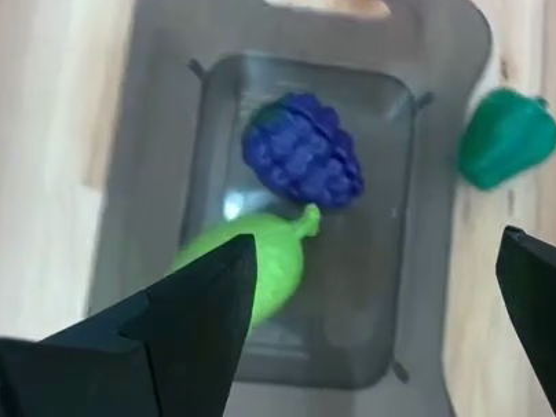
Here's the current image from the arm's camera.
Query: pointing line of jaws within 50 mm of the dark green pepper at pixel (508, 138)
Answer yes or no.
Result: No.
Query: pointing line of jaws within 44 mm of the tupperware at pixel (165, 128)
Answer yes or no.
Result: No.
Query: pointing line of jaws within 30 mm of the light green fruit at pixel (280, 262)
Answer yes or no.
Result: No.
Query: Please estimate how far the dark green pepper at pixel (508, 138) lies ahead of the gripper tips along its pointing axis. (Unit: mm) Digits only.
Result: 110
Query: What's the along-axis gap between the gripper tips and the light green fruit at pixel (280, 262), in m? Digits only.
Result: 0.074
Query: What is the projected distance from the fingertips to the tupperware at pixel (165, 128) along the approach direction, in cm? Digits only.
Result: 13.6
